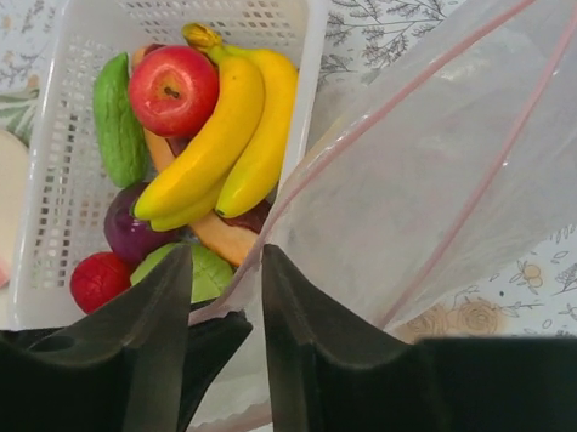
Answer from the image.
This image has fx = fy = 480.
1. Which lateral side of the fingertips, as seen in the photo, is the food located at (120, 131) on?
left
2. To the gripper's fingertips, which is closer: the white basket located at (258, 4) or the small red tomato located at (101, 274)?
the white basket
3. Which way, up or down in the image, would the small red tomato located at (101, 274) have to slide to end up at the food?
up
